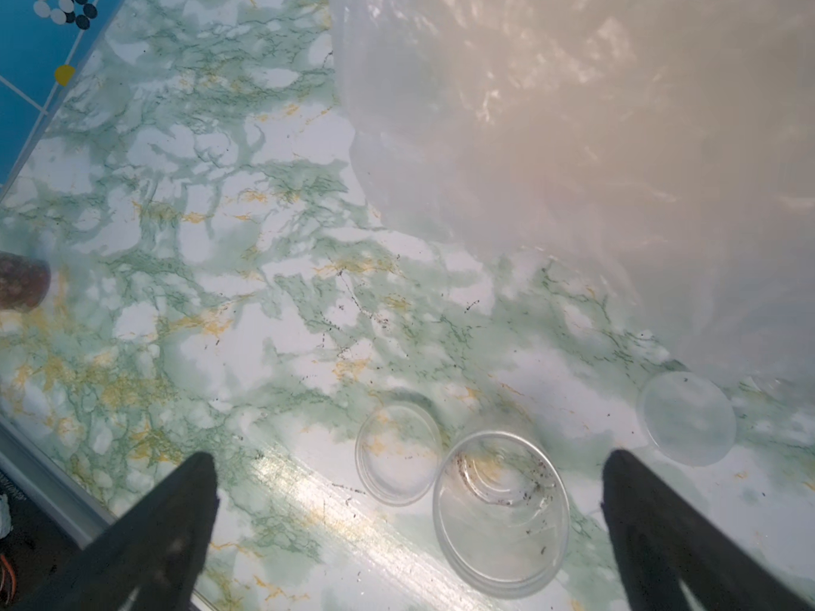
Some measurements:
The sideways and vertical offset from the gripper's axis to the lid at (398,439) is 0.2 centimeters left and 17.6 centimeters down.
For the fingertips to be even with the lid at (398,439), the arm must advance 15.3 centimeters.
